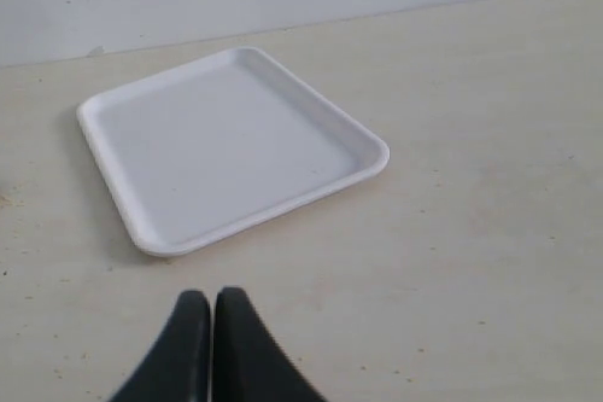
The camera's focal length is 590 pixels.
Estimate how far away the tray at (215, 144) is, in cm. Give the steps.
Actual size ≈ 19.5 cm
Edge pixels: (109, 187), (324, 99)
Apparent size = √((324 − 109)² + (187 − 99)²) = 232 px
Depth = focal length × actual size ÷ apparent size = 590 × 19.5 ÷ 232 = 49.6 cm
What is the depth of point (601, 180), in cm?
38.3
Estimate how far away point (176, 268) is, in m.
0.384
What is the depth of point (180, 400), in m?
0.077
